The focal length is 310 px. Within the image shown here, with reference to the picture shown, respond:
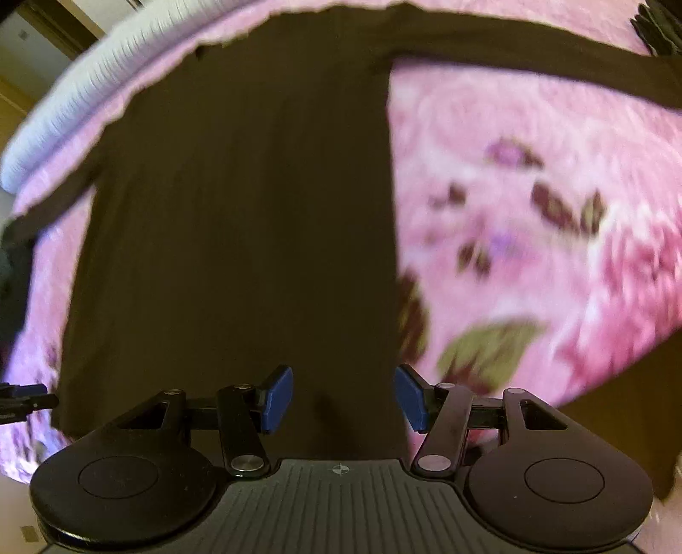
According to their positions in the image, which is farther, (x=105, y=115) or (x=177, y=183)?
(x=105, y=115)

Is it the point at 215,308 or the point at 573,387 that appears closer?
the point at 573,387

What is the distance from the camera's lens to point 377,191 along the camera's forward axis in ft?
0.708

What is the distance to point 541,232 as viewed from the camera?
17.3 centimetres

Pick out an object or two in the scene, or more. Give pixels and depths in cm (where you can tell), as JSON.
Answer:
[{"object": "garment", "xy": [239, 222]}, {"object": "pink floral bedspread", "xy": [532, 191], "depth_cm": 18.0}]

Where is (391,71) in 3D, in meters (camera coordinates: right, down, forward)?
(0.057, -0.210, 0.245)

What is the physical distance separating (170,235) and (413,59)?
288 millimetres

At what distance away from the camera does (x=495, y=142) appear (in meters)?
0.199

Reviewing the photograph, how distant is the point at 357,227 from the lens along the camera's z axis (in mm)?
213

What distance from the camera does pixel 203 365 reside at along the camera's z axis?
0.719 feet

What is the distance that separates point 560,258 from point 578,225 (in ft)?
0.103

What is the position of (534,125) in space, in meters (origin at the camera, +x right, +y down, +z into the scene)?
(0.163, -0.135, 0.192)

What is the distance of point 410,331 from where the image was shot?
0.591 feet

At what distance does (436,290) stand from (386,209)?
0.067 meters

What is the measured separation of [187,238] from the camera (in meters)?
0.259

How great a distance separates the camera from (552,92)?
0.192 m

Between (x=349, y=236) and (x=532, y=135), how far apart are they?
170 millimetres

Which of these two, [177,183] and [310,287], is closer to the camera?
[310,287]
